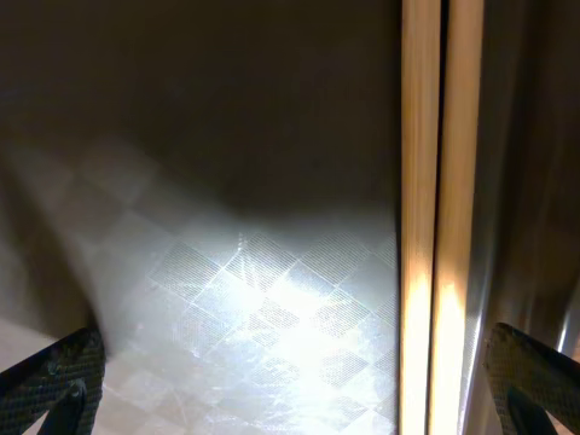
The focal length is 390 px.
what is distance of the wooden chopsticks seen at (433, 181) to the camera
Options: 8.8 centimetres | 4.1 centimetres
8.8 centimetres

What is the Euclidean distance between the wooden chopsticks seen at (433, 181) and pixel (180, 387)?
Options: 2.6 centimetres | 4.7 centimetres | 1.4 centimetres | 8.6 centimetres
8.6 centimetres

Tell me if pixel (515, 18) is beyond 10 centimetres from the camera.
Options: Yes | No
No

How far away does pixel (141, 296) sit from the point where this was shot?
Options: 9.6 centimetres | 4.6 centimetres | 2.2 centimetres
9.6 centimetres

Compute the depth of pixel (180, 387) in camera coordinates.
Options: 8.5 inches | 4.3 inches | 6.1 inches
4.3 inches

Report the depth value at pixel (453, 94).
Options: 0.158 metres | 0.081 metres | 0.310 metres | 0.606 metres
0.081 metres

